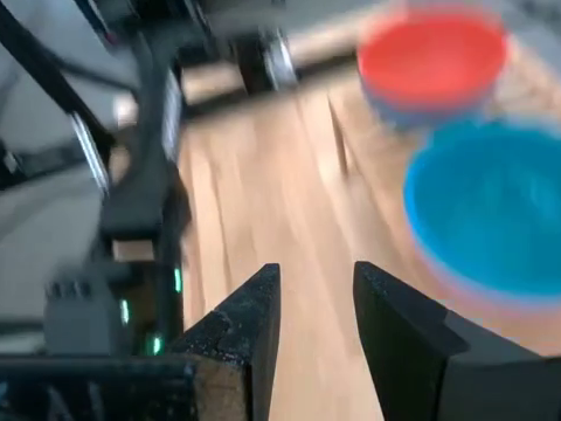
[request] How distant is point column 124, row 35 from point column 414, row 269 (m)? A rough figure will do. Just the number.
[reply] 2.99
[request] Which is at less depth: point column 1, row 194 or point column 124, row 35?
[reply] point column 1, row 194
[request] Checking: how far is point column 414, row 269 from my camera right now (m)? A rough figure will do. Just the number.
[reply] 0.36
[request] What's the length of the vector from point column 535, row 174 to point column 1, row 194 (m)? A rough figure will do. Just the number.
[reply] 2.73
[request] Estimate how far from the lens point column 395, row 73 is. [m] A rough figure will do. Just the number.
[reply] 0.44
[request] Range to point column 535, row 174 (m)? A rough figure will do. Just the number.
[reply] 0.30
